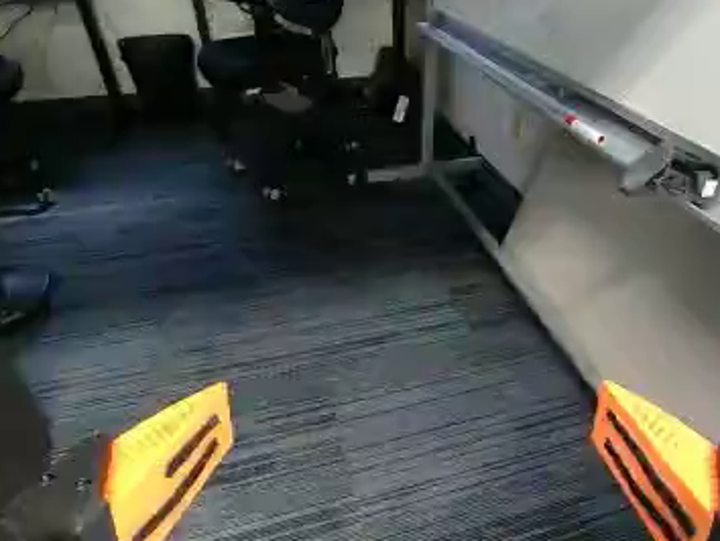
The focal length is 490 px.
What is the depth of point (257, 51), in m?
1.908
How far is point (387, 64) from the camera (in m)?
2.888
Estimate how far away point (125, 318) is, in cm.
148.5
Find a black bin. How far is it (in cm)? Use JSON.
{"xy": [161, 62], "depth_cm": 262.0}
